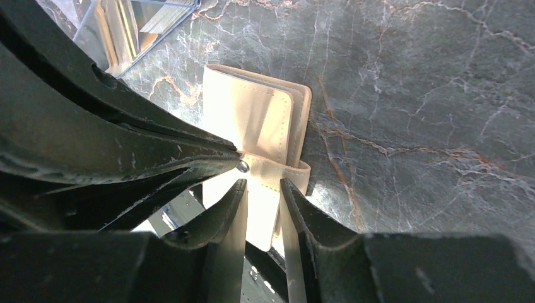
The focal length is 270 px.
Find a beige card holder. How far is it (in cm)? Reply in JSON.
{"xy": [257, 104], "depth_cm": 14.7}
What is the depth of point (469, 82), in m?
0.094
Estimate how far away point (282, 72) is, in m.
0.149
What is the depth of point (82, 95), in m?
0.070
